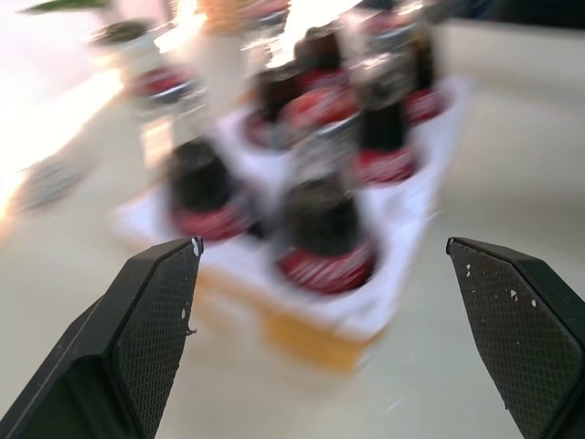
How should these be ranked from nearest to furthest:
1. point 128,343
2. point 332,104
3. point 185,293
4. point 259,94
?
point 128,343 < point 185,293 < point 332,104 < point 259,94

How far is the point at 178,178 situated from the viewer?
19.8cm

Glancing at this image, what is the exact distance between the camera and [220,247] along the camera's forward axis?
0.208m

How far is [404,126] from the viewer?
228 mm

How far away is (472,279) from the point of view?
0.301 ft

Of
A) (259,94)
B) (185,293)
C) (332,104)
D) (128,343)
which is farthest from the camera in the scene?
(259,94)

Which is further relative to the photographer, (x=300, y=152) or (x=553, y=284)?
(x=300, y=152)

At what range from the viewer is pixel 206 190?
0.203 m

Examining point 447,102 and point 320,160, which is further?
point 447,102

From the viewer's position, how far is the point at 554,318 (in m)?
0.062

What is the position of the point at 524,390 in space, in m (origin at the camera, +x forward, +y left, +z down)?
(0.070, -0.046, 0.033)

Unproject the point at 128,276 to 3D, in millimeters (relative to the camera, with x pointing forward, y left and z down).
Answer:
(72, 33, 11)

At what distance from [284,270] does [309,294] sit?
0.73 inches

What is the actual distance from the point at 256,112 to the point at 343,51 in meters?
0.100

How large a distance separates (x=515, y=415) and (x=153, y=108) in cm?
17.7

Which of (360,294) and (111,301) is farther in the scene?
(360,294)

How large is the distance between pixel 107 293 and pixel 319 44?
0.279m

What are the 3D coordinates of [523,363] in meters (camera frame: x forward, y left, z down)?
(0.070, -0.046, 0.028)

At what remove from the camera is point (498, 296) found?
0.260ft

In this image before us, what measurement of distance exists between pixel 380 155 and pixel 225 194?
10.0 cm

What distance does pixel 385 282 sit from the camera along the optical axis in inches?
7.33

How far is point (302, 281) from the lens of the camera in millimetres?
186
